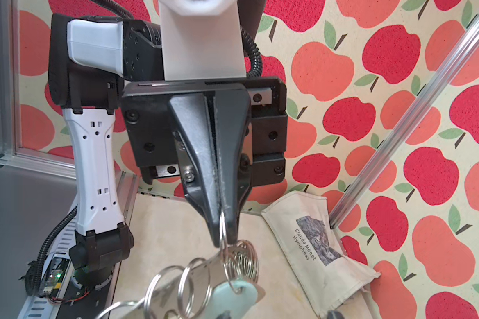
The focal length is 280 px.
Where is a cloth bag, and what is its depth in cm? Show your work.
Position in the image: (332, 276)
Edges: (279, 199), (349, 296)
Size in the image = sqrt((349 - 279)^2 + (296 - 199)^2) = 120 px
Actual size: about 34.6 cm
Depth = focal length * actual size / size in the image = 280 * 34.6 / 120 = 80.7 cm
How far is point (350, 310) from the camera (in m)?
0.817
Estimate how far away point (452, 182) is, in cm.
76.4
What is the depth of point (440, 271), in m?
0.742
